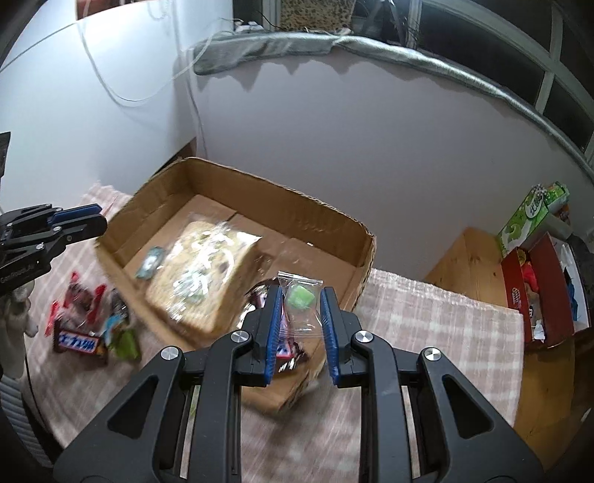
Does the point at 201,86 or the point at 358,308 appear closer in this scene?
the point at 358,308

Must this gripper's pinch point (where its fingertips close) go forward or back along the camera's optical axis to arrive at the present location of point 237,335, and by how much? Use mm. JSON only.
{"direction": "back", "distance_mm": 54}

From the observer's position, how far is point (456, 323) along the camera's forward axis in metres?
0.192

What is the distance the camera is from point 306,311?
116 mm

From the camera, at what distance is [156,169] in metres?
0.575

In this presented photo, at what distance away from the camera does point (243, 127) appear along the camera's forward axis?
2.020ft

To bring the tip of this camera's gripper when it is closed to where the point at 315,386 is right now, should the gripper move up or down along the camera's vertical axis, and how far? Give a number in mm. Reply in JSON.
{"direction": "down", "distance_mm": 94}

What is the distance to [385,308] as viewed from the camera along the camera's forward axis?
210mm

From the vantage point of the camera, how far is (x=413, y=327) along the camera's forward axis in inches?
7.66

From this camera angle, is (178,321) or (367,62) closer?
(178,321)

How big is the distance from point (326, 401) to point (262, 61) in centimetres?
65.1

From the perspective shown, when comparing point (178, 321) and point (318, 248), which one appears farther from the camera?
point (318, 248)

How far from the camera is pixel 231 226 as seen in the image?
0.708 ft

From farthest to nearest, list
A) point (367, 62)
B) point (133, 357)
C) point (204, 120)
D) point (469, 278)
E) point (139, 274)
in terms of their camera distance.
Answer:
point (204, 120), point (469, 278), point (367, 62), point (139, 274), point (133, 357)

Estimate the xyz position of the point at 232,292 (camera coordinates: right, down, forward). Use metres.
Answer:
(-0.057, 0.051, 0.193)

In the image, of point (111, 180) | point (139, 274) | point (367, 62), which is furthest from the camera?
point (111, 180)

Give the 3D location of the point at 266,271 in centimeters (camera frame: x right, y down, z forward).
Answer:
(-3.2, 3.7, 23.1)

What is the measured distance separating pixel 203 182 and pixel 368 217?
573 mm

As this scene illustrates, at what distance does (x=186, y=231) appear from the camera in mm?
217

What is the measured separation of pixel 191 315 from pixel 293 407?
0.116 m

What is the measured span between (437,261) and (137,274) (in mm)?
914

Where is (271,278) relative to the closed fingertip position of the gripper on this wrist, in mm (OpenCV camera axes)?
(-27, 6, 91)

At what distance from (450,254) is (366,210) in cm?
35.1

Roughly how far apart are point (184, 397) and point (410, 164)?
63.6 cm

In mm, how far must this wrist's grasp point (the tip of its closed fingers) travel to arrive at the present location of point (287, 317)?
17

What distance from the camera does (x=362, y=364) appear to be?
6.5cm

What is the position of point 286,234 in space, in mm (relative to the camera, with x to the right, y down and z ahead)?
(-13, -1, 256)
